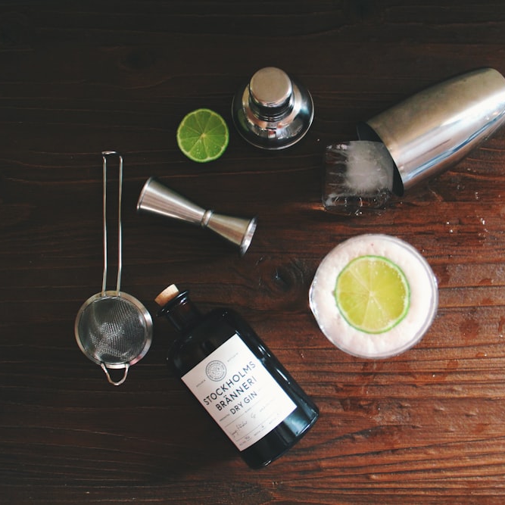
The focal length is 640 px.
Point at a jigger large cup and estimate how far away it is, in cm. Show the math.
Location: (195, 213)
Edge pixels: (141, 192), (251, 236)
Size in the image = sqrt((251 - 141)**2 + (236 - 192)**2) = 118 px
Physical size ~ 10.3 cm
Distance = focal length * physical size / size in the image = 640 * 10.3 / 118 = 55.9 cm
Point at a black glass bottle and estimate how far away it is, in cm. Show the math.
Location: (237, 378)
Edge pixels: (164, 291), (291, 445)
Size in the image = sqrt((291 - 164)**2 + (445 - 291)**2) = 200 px
Physical size ~ 16.3 cm
Distance = focal length * physical size / size in the image = 640 * 16.3 / 200 = 52.2 cm
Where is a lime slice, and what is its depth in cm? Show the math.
Location: (372, 294)
Edge pixels: (356, 257), (387, 330)
Size in the image = sqrt((387 - 356)**2 + (330 - 257)**2) = 79 px
Physical size ~ 6.4 cm
Distance = focal length * physical size / size in the image = 640 * 6.4 / 79 = 51.8 cm
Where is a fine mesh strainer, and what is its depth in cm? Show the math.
Location: (113, 312)
Edge pixels: (111, 151), (113, 384)
Size in the image = sqrt((113 - 111)**2 + (384 - 151)**2) = 233 px
Physical size ~ 20.9 cm
Distance = focal length * physical size / size in the image = 640 * 20.9 / 233 = 57.4 cm
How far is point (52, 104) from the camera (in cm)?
59.3
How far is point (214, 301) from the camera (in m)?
0.58
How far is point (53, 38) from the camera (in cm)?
59.3
